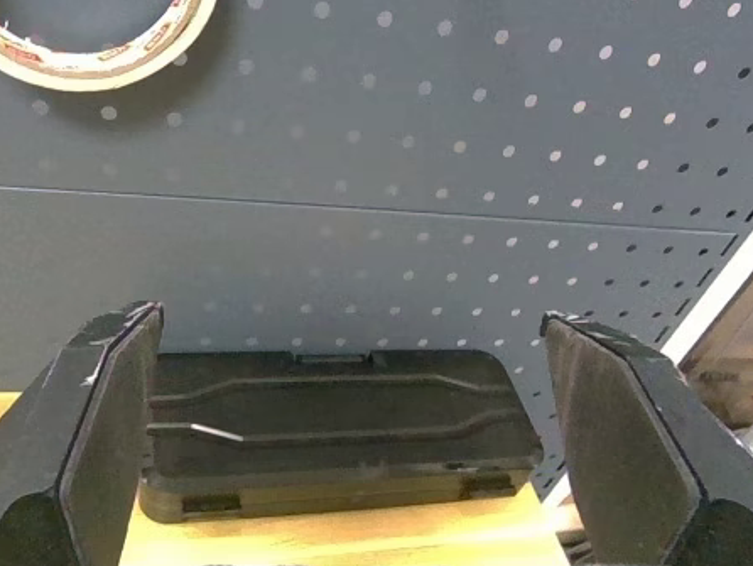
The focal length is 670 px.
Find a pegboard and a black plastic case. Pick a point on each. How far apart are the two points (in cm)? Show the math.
Pegboard: at (404, 149), depth ≈ 29.4 cm
Black plastic case: at (254, 433), depth ≈ 32.2 cm
Offset across the image ≈ 14.7 cm
Depth offset = 32.2 - 29.4 = 2.8 cm
Total distance = sqrt(offset across the image^2 + depth offset^2) = sqrt(14.7^2 + 2.8^2) = 15.0 cm
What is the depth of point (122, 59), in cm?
22.6
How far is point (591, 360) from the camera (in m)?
0.107
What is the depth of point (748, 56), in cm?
29.5
